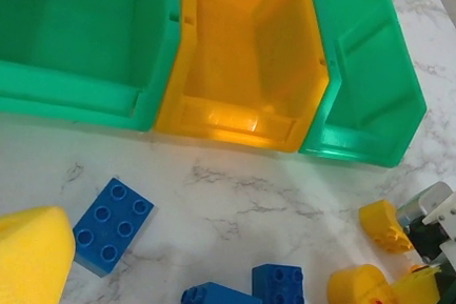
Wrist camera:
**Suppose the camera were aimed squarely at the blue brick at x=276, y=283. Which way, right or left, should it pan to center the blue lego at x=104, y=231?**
Left

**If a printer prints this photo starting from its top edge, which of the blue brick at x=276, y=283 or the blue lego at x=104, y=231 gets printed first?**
The blue lego

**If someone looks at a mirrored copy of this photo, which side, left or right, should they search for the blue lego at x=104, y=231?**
Right

